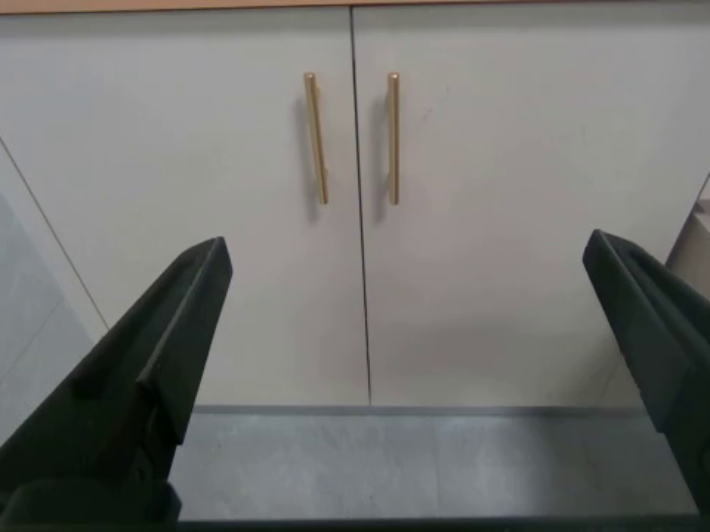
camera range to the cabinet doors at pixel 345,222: 576 mm
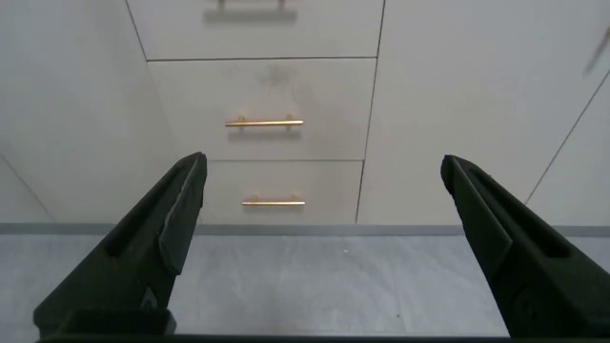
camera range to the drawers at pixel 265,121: 620 mm
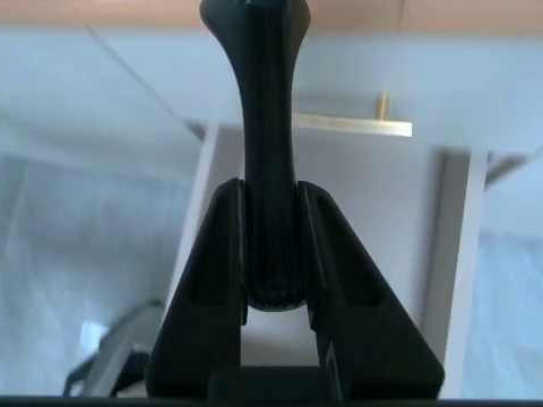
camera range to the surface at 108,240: 1052 mm
